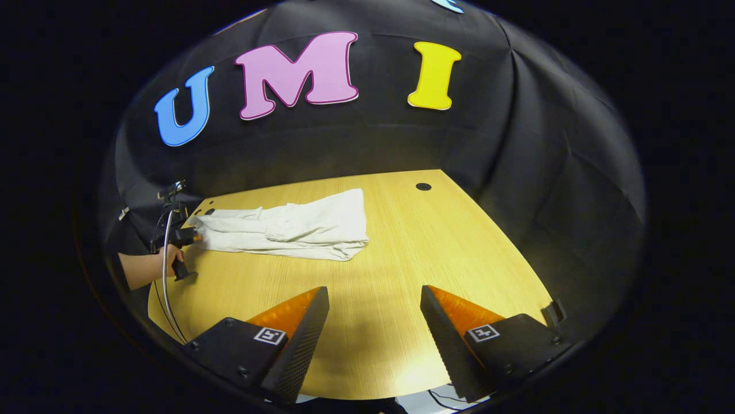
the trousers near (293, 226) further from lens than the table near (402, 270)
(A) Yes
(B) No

A

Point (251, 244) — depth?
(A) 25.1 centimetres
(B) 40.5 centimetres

B

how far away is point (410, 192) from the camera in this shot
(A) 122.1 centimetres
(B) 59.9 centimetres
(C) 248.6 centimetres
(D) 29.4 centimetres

B

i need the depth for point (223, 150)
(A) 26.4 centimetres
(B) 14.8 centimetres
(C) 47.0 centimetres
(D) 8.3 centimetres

C

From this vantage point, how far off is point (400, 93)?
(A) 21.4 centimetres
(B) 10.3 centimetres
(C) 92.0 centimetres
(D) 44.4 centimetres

D

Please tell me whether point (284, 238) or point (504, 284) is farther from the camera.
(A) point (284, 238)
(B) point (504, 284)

A

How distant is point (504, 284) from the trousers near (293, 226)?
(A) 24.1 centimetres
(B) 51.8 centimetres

B

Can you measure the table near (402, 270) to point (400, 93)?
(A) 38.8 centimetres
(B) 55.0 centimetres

B

